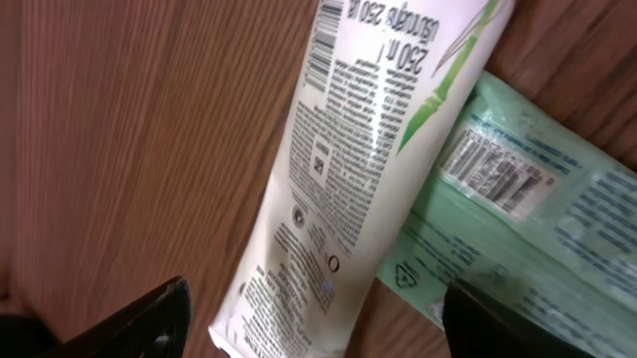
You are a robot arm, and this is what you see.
distance from camera to the spot at column 575, row 265 ... 96 mm
estimated depth of the spot at column 156, row 290 ... 82 mm
the spot at column 166, row 52 depth ... 180 mm
camera-nearest of the spot at column 221, row 274 and the spot at column 519, row 169 ... the spot at column 519, row 169
more distant: the spot at column 44, row 30 or the spot at column 574, row 159 ... the spot at column 44, row 30
